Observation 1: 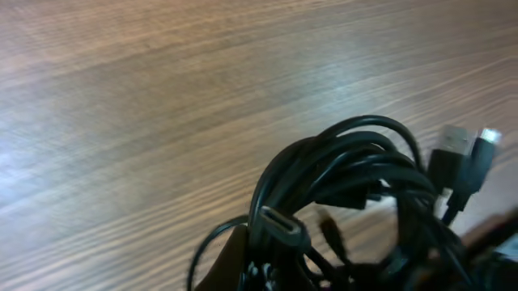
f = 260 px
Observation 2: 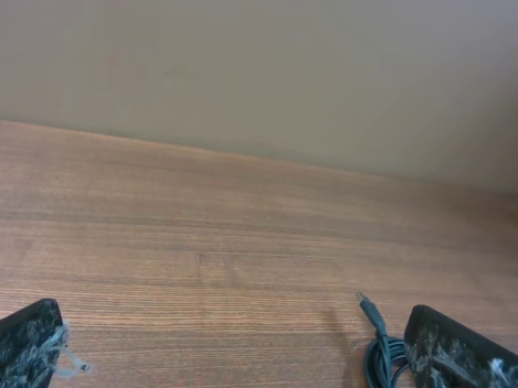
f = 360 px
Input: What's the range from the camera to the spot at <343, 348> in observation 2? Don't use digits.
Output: Thirty-three centimetres
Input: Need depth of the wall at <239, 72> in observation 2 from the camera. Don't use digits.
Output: Fifty-eight centimetres
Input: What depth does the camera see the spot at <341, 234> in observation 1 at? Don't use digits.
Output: Twenty-nine centimetres
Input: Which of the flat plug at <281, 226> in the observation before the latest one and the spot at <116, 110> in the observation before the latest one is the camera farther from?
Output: The spot at <116, 110> in the observation before the latest one
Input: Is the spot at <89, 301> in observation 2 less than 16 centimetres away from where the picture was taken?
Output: No
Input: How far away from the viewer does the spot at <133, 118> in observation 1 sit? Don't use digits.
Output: Twenty-two centimetres
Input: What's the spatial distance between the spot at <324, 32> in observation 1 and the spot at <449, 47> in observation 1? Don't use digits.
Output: Eighteen centimetres
